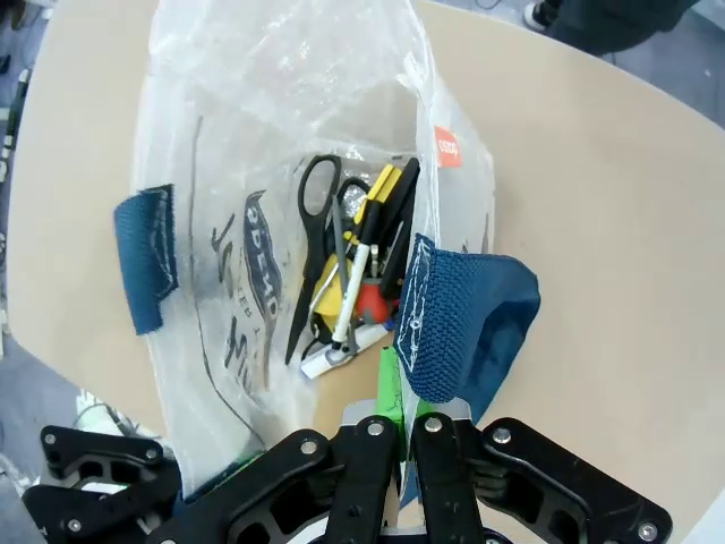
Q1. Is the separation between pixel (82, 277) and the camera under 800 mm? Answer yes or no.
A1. yes

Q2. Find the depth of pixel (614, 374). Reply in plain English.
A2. Pixel (614, 374) has a depth from the camera of 36.5 cm.

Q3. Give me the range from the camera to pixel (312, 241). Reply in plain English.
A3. The depth of pixel (312, 241) is 34.9 cm.

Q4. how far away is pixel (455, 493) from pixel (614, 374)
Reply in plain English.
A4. The vector from pixel (614, 374) to pixel (455, 493) has a length of 38.5 cm.

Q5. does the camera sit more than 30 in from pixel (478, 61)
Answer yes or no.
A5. no

